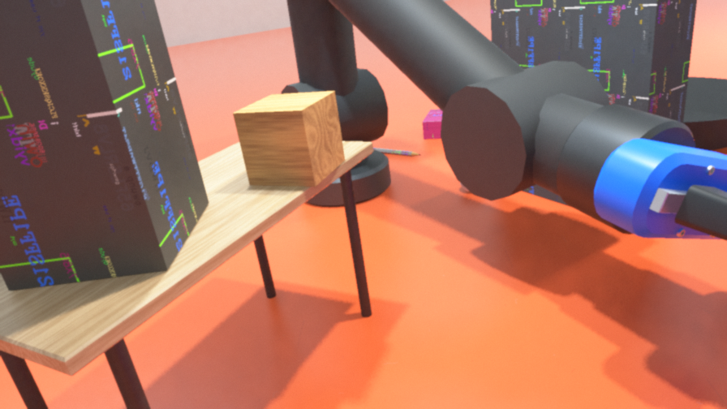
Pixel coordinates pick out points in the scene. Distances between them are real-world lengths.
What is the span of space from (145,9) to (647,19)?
1.187 feet

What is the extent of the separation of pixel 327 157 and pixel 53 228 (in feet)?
0.48

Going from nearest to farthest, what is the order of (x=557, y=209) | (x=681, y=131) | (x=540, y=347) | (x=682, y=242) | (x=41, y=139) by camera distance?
(x=41, y=139)
(x=681, y=131)
(x=540, y=347)
(x=682, y=242)
(x=557, y=209)

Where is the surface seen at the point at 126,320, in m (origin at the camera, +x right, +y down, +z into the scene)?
(-0.090, 0.044, 0.198)

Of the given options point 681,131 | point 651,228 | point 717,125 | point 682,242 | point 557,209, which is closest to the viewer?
point 651,228

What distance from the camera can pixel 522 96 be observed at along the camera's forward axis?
363 mm

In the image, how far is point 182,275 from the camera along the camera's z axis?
22.2 centimetres

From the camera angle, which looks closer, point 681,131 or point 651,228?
point 651,228

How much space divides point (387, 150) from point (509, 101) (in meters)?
0.40

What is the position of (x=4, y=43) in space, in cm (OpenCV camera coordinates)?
(-12.9, -5.8, 18.8)

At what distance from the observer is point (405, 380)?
0.33 metres

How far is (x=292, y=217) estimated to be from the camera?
0.59 m

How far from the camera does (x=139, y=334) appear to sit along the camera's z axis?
418mm

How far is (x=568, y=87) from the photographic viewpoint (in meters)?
0.38

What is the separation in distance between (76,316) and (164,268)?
38 millimetres

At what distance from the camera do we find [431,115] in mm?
811

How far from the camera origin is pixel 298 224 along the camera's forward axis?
0.57 metres

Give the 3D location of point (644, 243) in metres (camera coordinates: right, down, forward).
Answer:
(0.239, 0.033, 0.445)

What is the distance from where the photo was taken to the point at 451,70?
0.41 meters

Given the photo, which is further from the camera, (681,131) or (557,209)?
(557,209)

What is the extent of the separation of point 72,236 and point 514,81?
29.8 cm

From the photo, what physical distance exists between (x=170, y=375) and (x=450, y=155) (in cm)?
26.6
